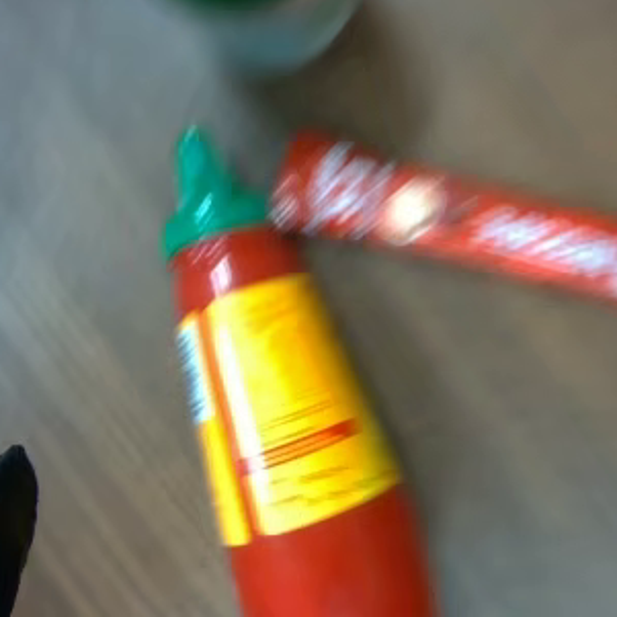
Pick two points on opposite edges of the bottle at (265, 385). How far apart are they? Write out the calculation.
Real size ≈ 4.9 cm
Edges: (191, 409), (346, 361)
Apparent size = √((346 − 191)² + (409 − 361)²) = 162 px
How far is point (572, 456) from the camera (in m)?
0.230
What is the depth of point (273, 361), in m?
0.193
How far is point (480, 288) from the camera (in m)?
0.234
